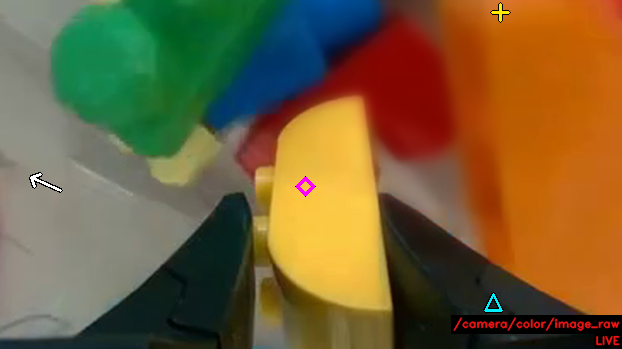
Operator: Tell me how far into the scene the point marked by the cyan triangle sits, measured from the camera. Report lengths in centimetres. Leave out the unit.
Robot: 6.8
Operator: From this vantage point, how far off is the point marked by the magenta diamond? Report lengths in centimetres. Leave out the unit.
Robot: 10.5
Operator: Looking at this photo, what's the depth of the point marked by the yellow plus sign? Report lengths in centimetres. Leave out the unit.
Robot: 12.8
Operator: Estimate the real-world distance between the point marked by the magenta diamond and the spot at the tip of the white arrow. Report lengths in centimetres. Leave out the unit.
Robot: 14.6
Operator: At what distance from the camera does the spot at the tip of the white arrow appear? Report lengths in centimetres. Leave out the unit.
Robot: 20.6
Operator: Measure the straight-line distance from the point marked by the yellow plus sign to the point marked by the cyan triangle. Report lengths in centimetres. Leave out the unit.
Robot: 8.3
